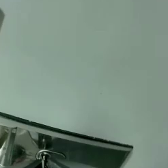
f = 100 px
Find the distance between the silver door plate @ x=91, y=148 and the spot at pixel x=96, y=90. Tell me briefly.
Around 3.3 inches.

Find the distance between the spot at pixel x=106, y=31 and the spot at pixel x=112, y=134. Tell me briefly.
Around 5.4 inches.

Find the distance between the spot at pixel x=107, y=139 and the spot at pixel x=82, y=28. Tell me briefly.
Around 5.8 inches.

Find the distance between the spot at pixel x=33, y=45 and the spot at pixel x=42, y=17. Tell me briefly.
Around 1.3 inches.

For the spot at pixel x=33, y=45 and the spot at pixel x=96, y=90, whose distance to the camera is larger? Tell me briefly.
The spot at pixel x=96, y=90.

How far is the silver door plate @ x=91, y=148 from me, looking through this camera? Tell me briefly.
Roughly 5.4 inches.

